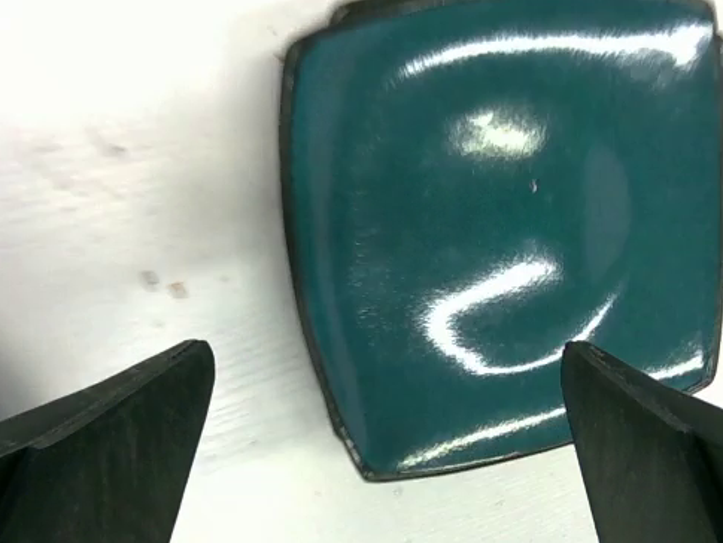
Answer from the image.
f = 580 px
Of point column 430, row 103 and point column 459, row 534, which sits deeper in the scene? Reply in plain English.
From the camera's viewpoint, the farther of point column 430, row 103 and point column 459, row 534 is point column 459, row 534.
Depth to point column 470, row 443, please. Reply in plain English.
The distance from the camera to point column 470, row 443 is 24.7cm.
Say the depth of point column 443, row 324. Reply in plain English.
From where the picture was taken, point column 443, row 324 is about 24.3cm away.
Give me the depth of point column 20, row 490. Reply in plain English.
The camera depth at point column 20, row 490 is 8.0cm.
